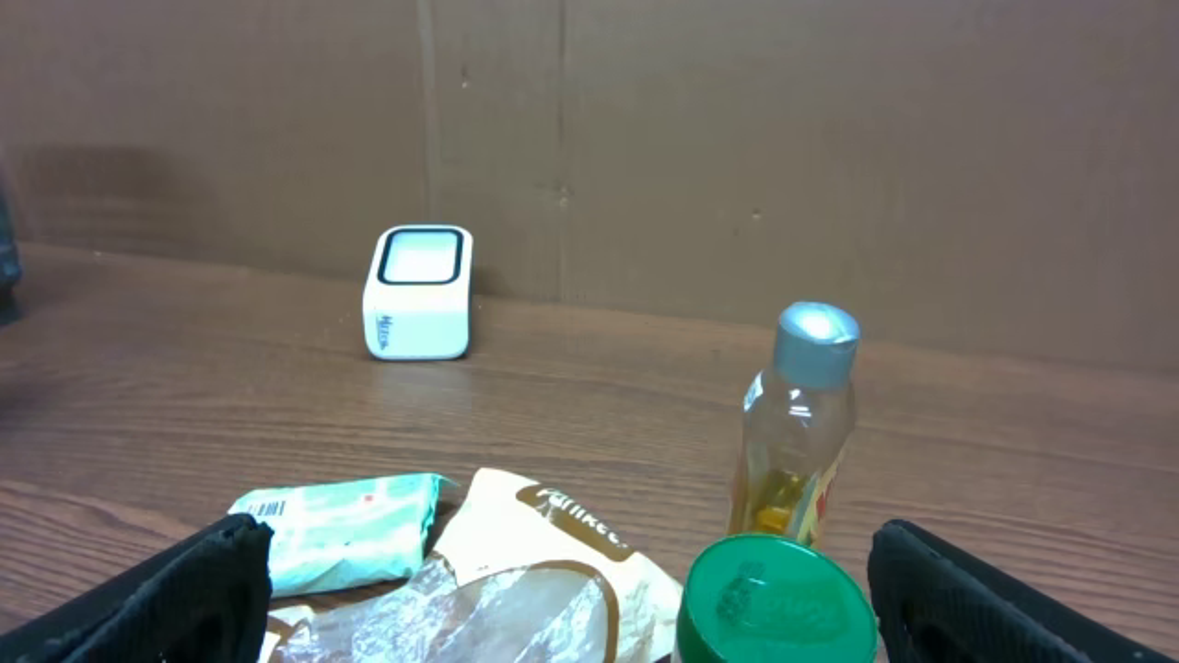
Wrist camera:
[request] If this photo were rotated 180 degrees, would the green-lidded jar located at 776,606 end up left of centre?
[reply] Yes.
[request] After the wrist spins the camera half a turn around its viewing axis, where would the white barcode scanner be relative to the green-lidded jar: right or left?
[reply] Right.
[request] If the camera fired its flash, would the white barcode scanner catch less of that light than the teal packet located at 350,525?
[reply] Yes.
